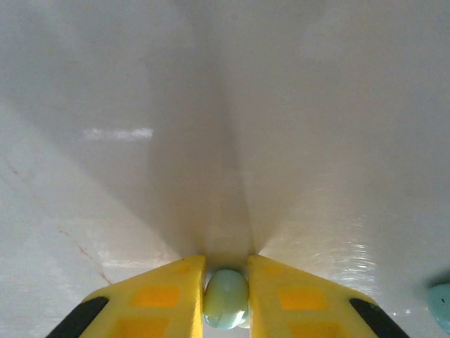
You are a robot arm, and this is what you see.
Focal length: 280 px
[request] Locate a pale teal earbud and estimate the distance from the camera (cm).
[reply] [226, 297], 8.5 cm
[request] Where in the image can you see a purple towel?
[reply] I don't see the purple towel anywhere in the frame.
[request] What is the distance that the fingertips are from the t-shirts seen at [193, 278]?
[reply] I don't see the t-shirts anywhere in the frame.
